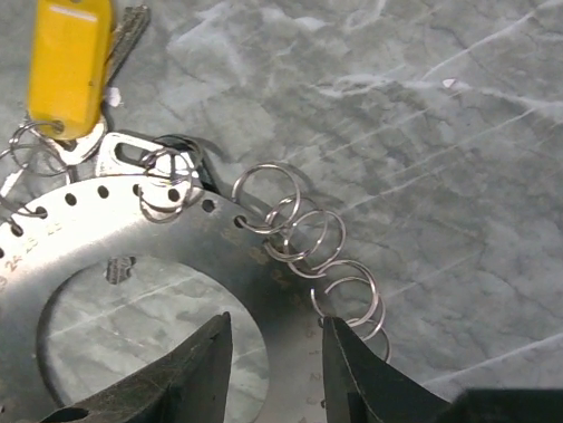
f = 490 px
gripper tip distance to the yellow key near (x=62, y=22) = 110 mm
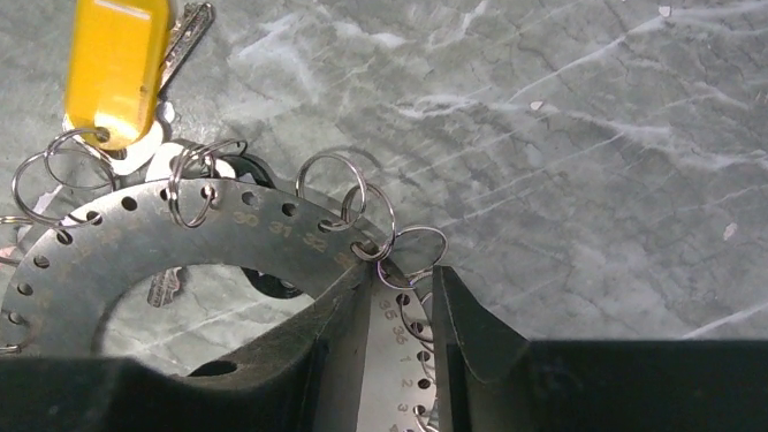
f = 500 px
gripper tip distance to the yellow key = 99 mm
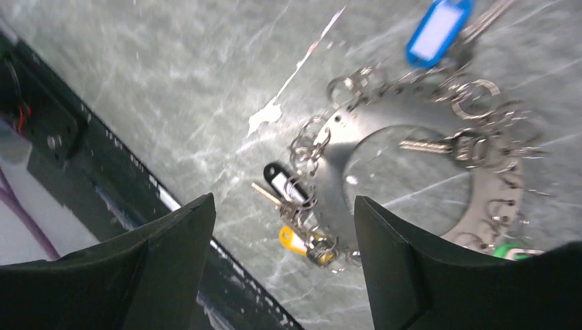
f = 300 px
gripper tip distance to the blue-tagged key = 142 mm
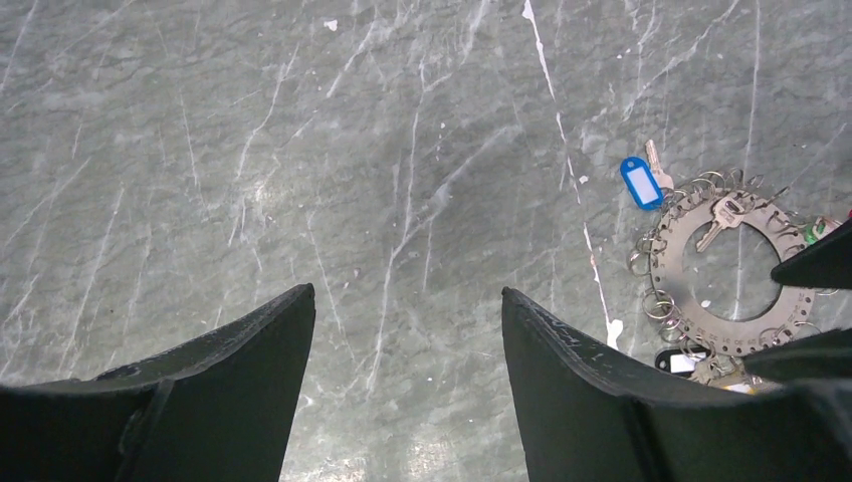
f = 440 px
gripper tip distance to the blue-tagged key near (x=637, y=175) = 296 mm
